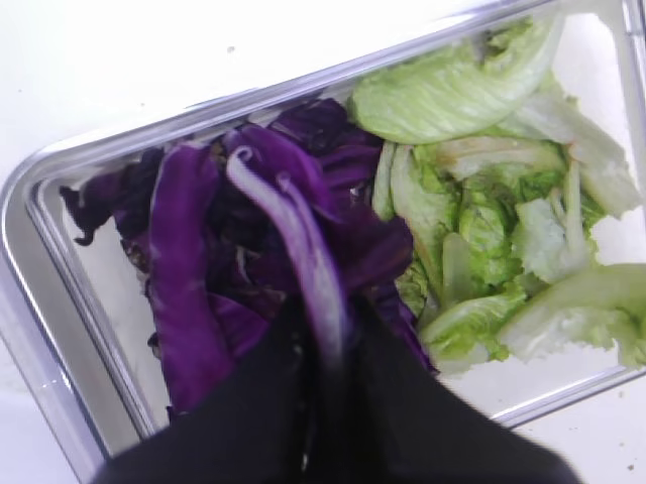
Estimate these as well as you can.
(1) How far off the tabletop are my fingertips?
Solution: 3.2 inches
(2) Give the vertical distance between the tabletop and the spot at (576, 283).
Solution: 1.5 inches
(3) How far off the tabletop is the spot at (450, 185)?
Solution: 0.7 inches
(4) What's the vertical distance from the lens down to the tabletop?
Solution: 7.6 inches
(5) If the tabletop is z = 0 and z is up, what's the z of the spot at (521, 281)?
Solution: 0.9 inches
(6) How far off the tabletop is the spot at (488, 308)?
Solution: 1.1 inches
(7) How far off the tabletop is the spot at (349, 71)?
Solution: 1.2 inches
